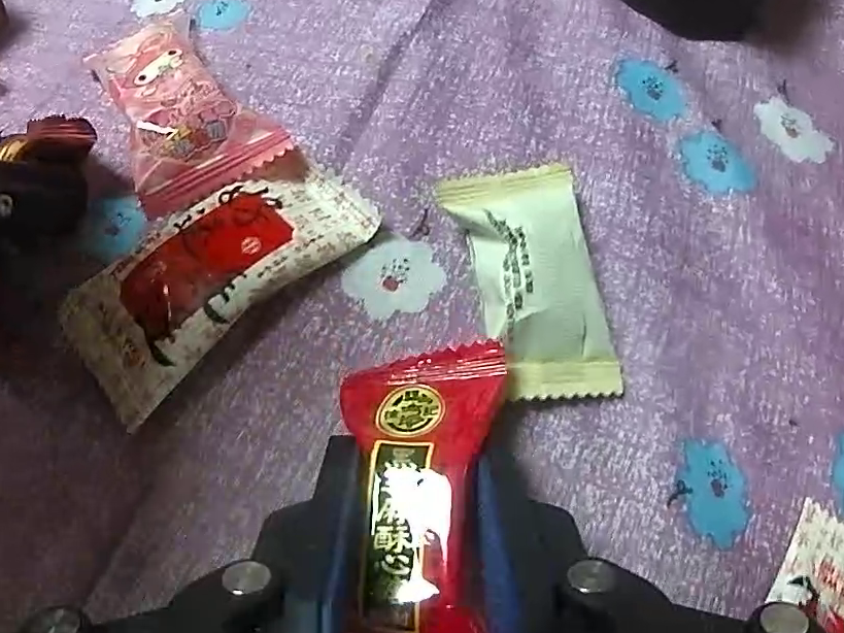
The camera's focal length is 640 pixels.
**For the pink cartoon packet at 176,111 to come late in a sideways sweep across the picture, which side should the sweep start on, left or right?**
right

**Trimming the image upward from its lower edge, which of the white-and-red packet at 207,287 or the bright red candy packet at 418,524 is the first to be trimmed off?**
the bright red candy packet

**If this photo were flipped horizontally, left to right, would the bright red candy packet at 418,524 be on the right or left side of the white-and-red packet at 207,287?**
left

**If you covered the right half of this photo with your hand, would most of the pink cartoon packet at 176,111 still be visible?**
yes

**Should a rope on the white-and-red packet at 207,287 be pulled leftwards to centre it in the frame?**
no

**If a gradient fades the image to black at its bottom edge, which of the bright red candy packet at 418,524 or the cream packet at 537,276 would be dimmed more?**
the bright red candy packet

